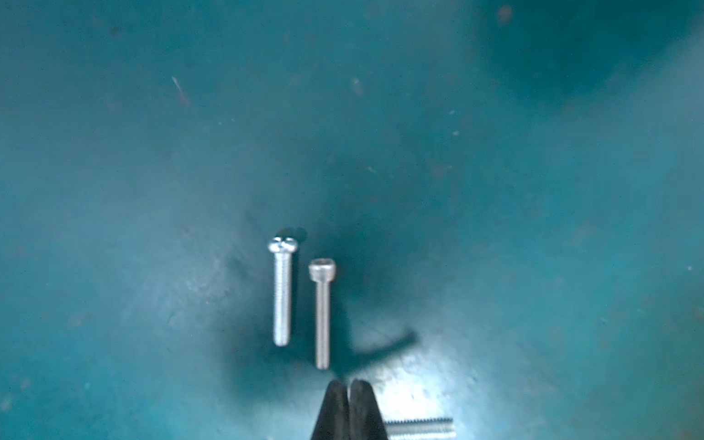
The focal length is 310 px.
what depth is the spot at [93, 411] at
approximately 3.9 inches
Estimate depth: the spot at [13, 315].
approximately 3.7 inches
Find the depth of the spot at [238, 343].
approximately 4.0 inches
Is the spot at [233, 324] nearer than 2 inches to the camera or not? Write 1 for yes and 0 for no.
0
What's the camera depth reading for the spot at [98, 358]?
approximately 3.9 inches
How far does the camera sit from the spot at [269, 109]?
approximately 3.7 inches
